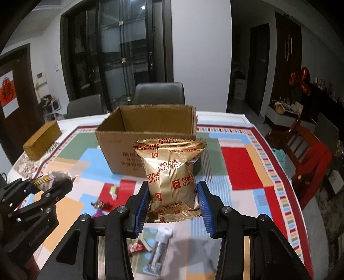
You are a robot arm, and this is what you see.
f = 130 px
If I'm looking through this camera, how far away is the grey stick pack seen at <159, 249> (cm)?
19.5
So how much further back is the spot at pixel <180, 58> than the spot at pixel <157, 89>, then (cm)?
20.1
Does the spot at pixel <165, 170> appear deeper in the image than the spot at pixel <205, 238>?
nope
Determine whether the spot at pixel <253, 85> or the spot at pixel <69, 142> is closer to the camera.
spot at pixel <69, 142>
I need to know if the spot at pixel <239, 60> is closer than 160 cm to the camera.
nope
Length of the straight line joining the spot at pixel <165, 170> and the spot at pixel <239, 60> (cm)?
395.3
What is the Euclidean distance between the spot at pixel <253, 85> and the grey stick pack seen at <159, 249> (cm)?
343.2
